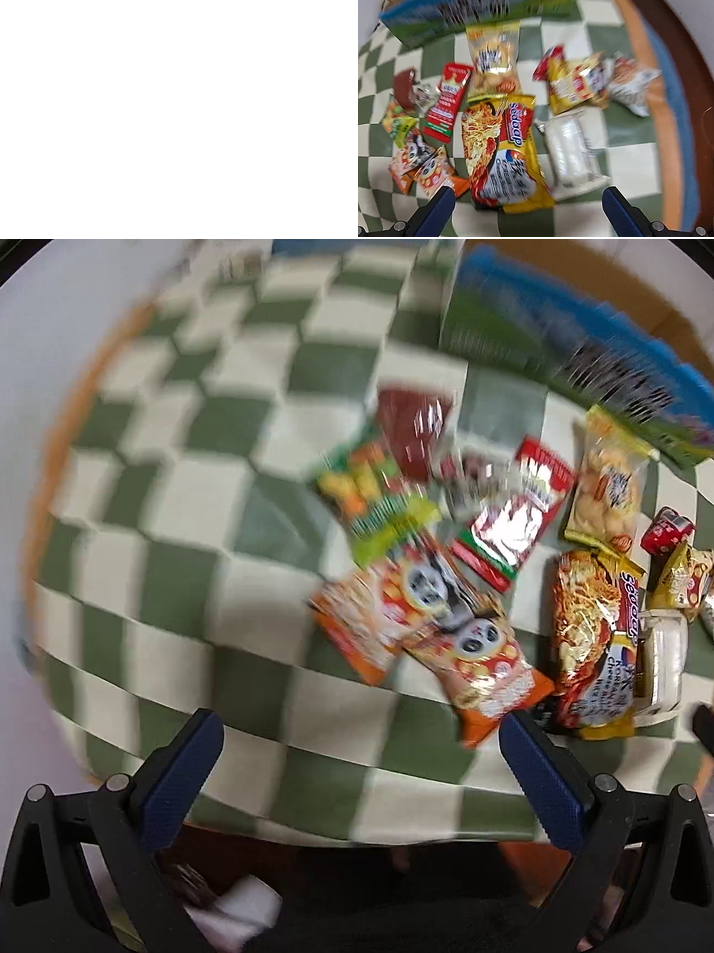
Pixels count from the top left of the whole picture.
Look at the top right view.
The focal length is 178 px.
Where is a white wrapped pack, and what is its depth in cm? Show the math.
Location: (570, 149)
Endpoints: (557, 116), (582, 194)
Apparent span = √((582 − 557)² + (194 − 116)²) = 82 px
True span ≈ 12.2 cm
Distance = focal length × true span ÷ apparent span = 178 × 12.2 ÷ 82 = 26.5 cm
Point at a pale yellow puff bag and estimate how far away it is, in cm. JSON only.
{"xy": [494, 62], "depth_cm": 27.4}
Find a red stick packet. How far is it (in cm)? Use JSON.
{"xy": [447, 105], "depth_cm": 27.8}
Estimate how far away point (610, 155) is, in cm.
24.9
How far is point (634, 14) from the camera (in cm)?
26.8
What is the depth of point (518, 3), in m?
0.252
